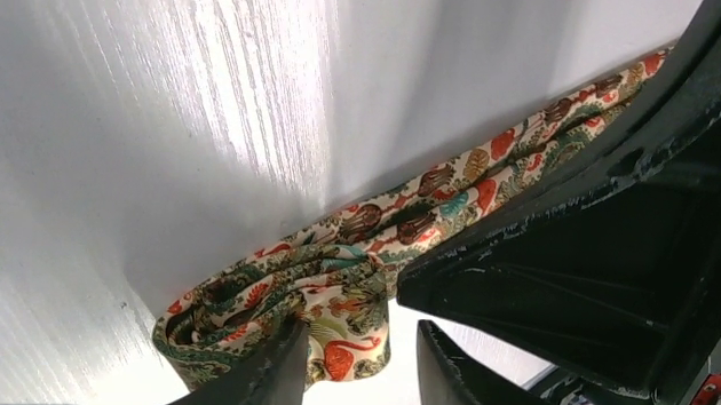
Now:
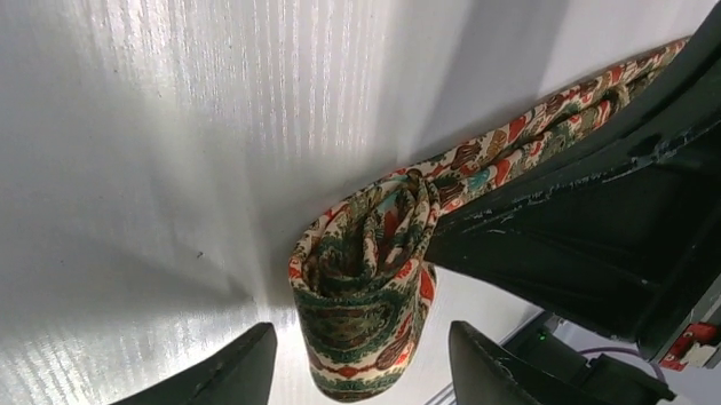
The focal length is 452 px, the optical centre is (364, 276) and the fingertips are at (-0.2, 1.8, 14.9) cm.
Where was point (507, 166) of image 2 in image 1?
[493, 186]
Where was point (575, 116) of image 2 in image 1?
[593, 118]
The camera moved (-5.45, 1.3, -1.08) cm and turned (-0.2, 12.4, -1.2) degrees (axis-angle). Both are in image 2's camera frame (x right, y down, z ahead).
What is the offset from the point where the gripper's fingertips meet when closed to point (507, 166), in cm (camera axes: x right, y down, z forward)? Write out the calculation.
Same point in image 1: (493, 186)
Lens distortion: small
Corrected for the turn = (493, 186) rotated by (0.2, -12.4, 1.2) degrees = (394, 189)
Parallax in x = 394 - 507 = -113 px
Pixels from centre = 394 - 364 = 30 px
Depth = (focal length * move right - pixels from centre * move ahead) / parallax = (452 * (-5.45) - 30 * (-1.08)) / (-113) = (-2463.4 - (-32.4)) / (-113) = -2431 / (-113) = 21.5 cm
Right of the camera = (x - centre x) * depth / focal length = (507 - 364) * 21.5 / 452 = 6.8 cm
Down from the camera = (y - centre y) * depth / focal length = (166 - 276) * 21.5 / 452 = -5.2 cm
From the fingertips = (right, down, depth) - fingertips = (6.8, -5.2, 21.5) - (-0.2, 1.8, 14.9) = (7.0, -7.0, 6.6) cm
Would closing now pinch that exact spot? no
